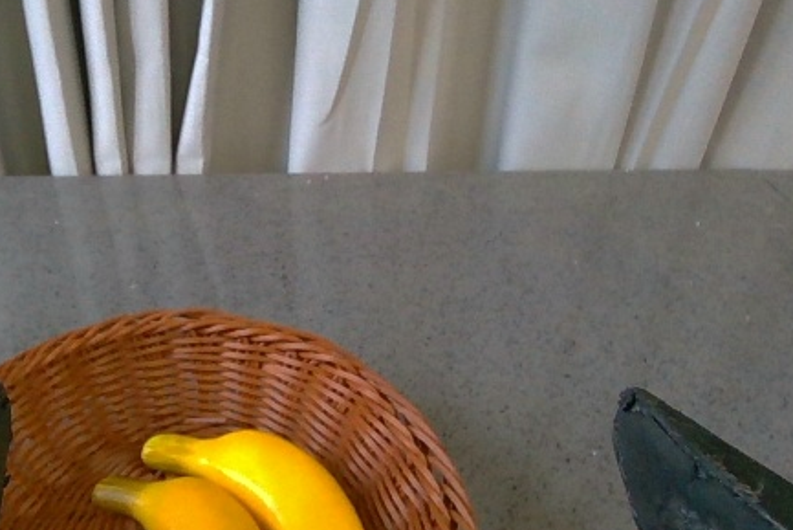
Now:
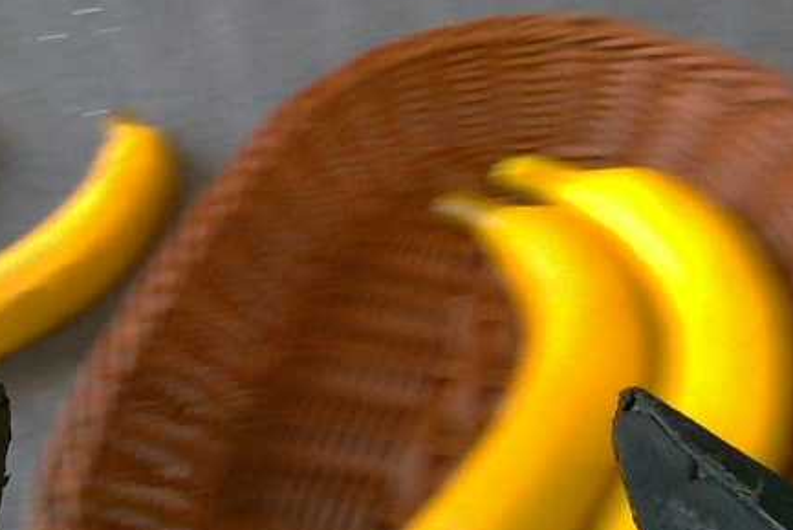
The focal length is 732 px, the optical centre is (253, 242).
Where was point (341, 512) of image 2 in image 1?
out of view
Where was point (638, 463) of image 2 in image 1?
on the gripper
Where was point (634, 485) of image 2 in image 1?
on the gripper
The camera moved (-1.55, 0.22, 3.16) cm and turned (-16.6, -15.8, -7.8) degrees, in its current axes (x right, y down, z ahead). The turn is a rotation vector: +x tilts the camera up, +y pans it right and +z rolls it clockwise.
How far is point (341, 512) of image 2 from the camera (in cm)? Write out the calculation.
Match in image 1: out of view, so can't triangulate
Estimated depth ≈ 23.6 cm
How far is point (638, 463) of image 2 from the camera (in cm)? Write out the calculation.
Match in image 1: it moves with the camera, so can't triangulate
Estimated depth ≈ 9.4 cm
